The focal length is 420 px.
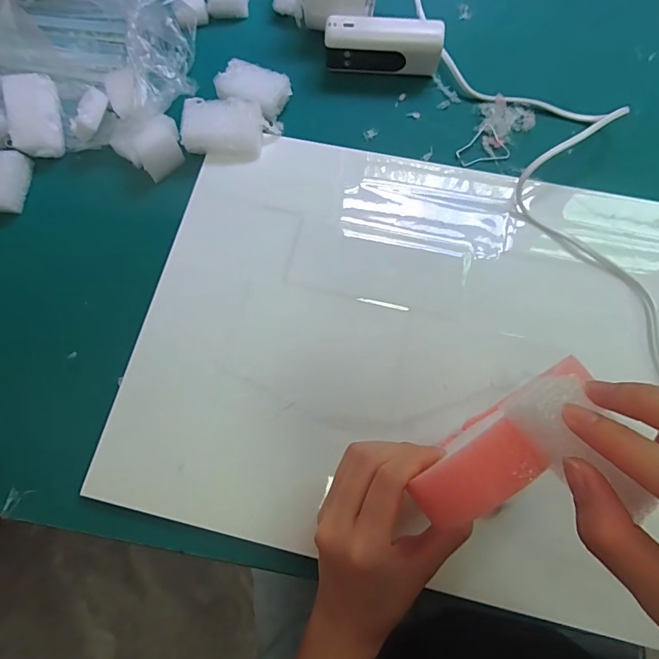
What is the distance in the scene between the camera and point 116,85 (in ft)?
1.144

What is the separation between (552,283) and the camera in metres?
0.302

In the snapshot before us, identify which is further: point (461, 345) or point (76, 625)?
point (76, 625)

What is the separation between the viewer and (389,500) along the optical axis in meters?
0.202

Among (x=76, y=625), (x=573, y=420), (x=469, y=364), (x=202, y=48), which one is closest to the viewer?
(x=573, y=420)

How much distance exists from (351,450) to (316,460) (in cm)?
5.2

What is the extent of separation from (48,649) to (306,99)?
119.3 centimetres

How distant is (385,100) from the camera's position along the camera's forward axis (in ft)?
1.210

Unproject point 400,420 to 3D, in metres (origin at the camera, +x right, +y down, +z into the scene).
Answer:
(0.048, 0.061, 0.284)

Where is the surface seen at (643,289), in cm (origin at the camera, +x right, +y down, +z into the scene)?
(22.1, -2.8, 29.8)

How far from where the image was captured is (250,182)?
1.101 ft

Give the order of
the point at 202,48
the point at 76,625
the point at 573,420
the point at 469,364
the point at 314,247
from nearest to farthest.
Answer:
the point at 573,420 → the point at 469,364 → the point at 314,247 → the point at 202,48 → the point at 76,625

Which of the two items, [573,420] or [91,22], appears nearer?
[573,420]

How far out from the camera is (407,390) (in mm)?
291

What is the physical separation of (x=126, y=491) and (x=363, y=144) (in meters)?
0.317

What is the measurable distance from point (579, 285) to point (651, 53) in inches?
9.73

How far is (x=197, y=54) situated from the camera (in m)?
0.381

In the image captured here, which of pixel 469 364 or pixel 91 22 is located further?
pixel 91 22

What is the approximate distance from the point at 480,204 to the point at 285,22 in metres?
0.255

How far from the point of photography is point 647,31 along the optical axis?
1.251 feet

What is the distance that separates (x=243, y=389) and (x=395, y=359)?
0.108 m

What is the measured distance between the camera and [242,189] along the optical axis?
334mm

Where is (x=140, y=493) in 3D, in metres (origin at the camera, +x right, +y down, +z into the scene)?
(-0.122, 0.106, 0.273)
